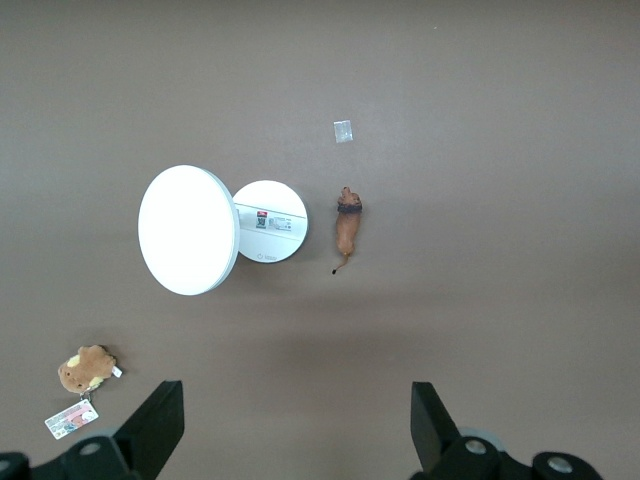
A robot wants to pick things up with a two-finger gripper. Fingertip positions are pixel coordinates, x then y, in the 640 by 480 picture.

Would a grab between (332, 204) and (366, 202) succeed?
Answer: Yes

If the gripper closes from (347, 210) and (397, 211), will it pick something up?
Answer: No

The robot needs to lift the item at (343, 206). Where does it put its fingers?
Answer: [[324, 216], [370, 230]]

